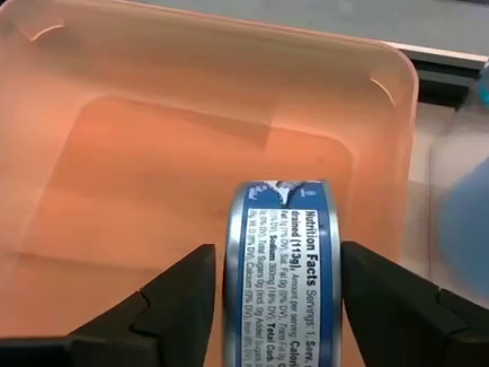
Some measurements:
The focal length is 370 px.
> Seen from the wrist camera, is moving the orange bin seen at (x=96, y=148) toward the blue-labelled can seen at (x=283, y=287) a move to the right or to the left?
right
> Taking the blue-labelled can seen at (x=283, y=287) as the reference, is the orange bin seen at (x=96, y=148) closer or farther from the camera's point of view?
farther
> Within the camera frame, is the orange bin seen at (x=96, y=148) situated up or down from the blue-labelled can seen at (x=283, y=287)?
up
